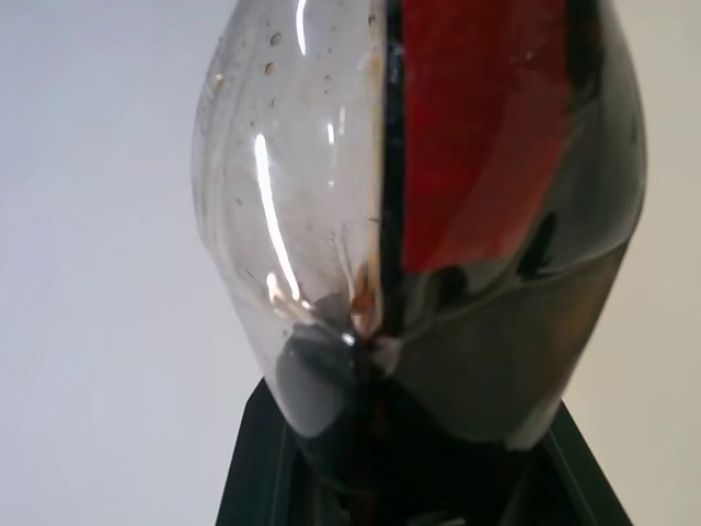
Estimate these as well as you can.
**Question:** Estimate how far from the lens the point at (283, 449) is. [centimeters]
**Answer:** 6.3

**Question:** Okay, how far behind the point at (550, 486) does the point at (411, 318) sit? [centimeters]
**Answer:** 4.5

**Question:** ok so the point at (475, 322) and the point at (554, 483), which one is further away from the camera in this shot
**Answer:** point at (475, 322)

